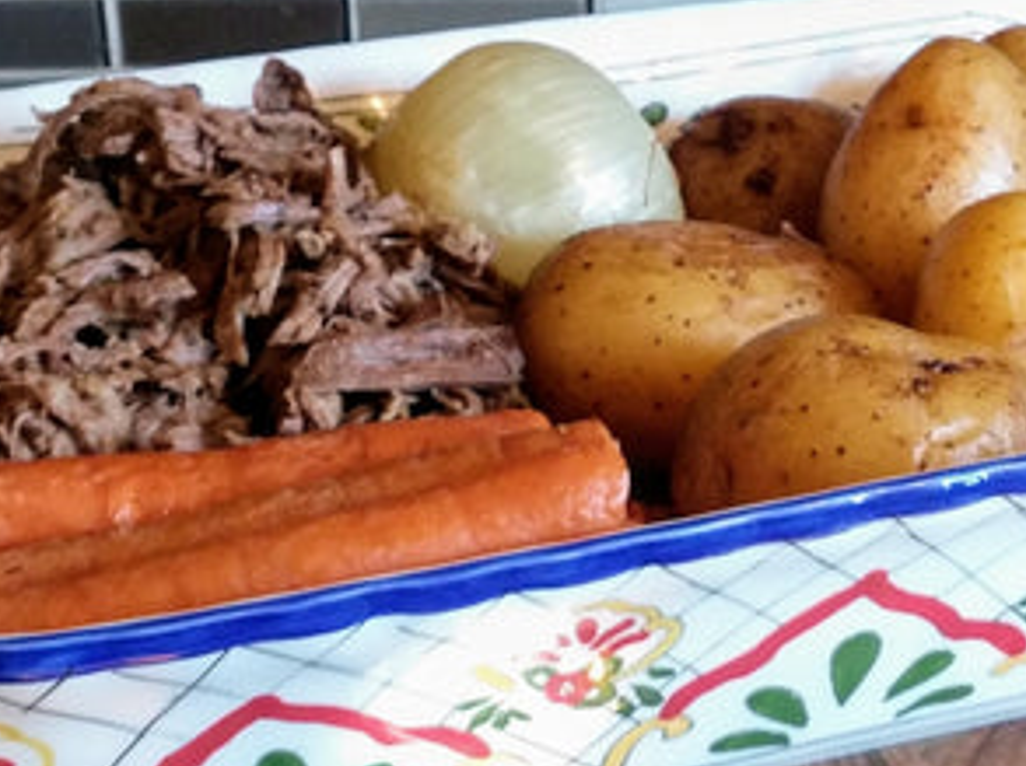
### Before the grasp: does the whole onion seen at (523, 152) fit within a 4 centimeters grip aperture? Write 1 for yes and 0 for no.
0

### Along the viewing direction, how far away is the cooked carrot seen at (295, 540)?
58.9 centimeters.

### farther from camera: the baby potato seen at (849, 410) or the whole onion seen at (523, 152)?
The whole onion.

